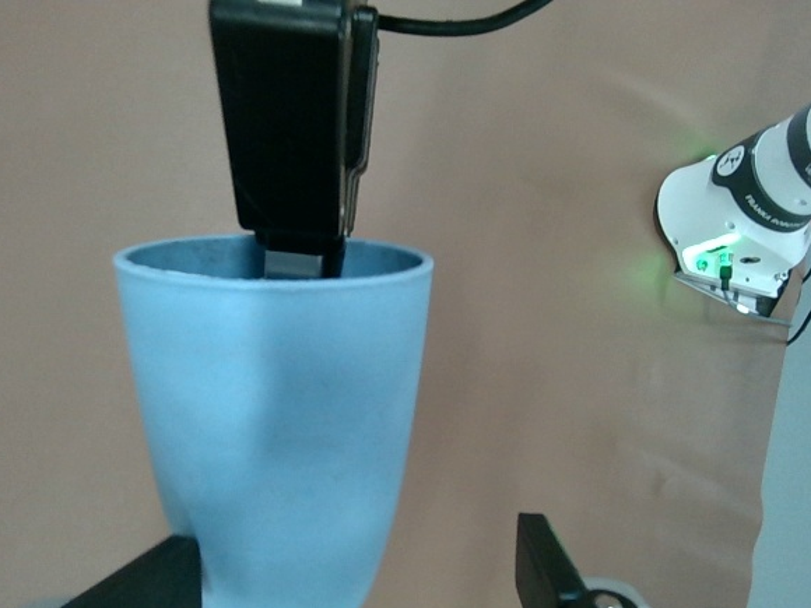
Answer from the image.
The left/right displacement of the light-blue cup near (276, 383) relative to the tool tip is 17 millimetres left.
